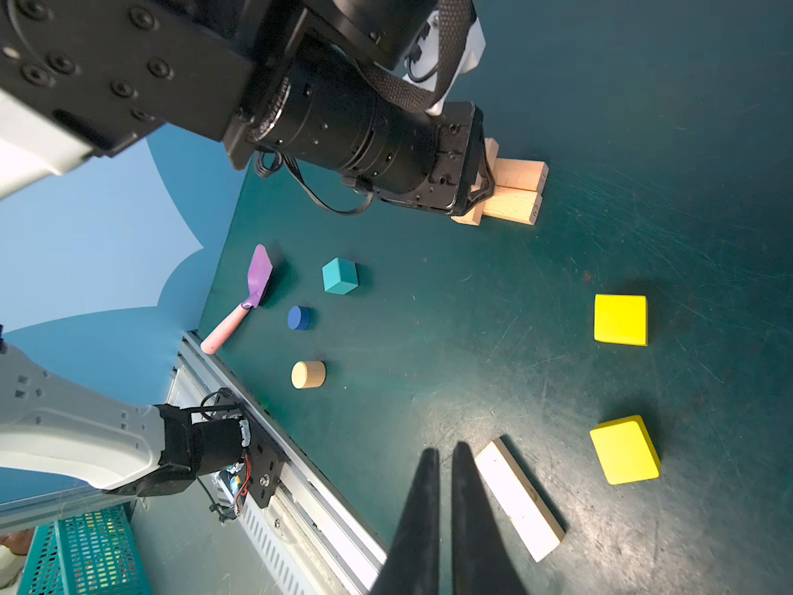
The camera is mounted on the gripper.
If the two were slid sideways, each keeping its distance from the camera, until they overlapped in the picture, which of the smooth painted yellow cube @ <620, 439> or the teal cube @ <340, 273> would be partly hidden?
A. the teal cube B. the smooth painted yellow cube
A
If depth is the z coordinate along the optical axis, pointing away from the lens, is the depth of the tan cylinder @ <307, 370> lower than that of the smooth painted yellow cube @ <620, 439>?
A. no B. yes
A
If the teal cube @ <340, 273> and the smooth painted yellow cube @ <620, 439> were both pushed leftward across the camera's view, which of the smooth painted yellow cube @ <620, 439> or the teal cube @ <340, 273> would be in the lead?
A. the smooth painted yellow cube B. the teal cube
B
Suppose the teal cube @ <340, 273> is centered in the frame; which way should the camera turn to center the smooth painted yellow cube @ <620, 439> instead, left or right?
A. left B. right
B
